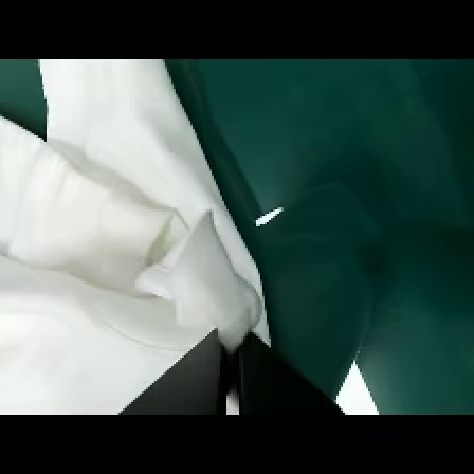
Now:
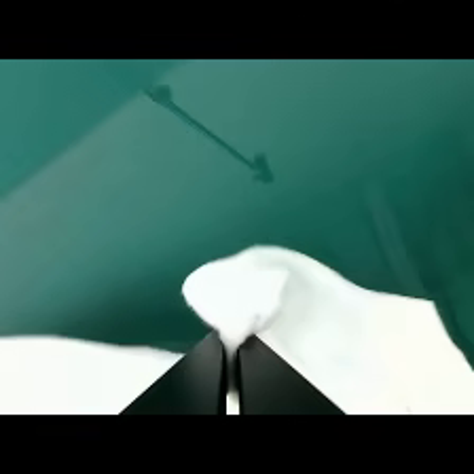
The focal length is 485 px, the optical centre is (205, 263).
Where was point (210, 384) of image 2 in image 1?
on the gripper
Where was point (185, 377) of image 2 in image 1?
on the gripper
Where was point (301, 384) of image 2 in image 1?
on the gripper
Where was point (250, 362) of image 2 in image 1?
on the gripper
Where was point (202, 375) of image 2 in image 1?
on the gripper
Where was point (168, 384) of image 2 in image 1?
on the gripper
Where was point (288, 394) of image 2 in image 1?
on the gripper
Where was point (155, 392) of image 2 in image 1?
on the gripper
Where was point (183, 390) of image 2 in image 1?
on the gripper
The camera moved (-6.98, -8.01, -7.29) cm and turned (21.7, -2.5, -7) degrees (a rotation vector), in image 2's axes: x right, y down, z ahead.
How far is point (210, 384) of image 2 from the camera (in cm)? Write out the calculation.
Same point in image 1: it moves with the camera, so can't triangulate
Depth: about 12.1 cm
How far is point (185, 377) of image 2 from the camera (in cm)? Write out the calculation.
Same point in image 1: it moves with the camera, so can't triangulate
Depth: about 12.3 cm
